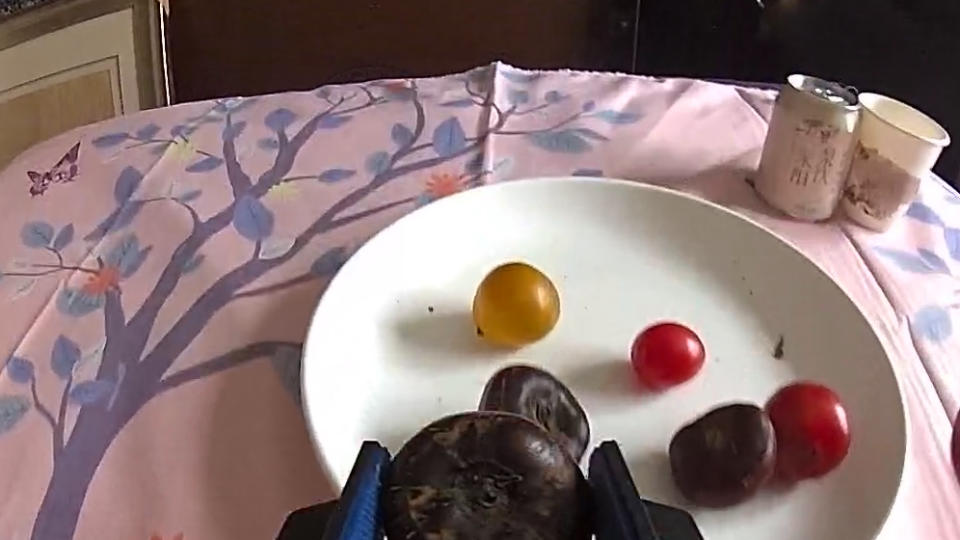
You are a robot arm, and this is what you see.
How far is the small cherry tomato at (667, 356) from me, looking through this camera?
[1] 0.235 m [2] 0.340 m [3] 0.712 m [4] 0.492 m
1
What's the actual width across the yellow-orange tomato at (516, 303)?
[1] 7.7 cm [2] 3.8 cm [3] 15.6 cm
2
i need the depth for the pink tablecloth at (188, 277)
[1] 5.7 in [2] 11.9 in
2
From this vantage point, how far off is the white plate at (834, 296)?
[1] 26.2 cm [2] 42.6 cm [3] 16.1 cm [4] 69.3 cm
1
